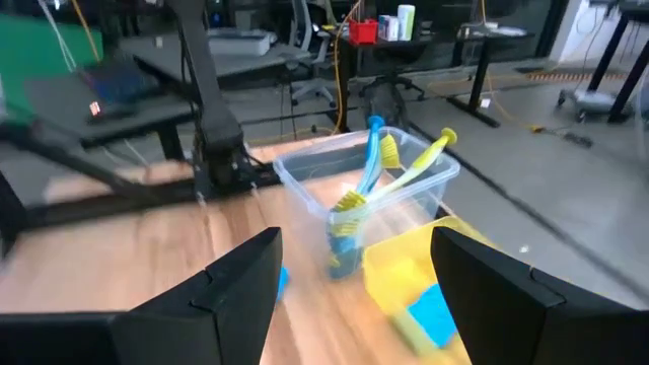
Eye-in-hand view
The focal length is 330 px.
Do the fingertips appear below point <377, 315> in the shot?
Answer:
no
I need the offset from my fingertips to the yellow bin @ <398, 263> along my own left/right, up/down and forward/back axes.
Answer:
9.6 cm to the right, 25.1 cm down and 35.4 cm forward
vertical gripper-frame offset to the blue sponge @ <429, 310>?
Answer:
26.5 cm down
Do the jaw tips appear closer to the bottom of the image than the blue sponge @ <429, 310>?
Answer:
no
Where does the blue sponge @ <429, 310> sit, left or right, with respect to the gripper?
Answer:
right
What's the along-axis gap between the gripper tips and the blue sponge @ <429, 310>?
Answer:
26.1 cm
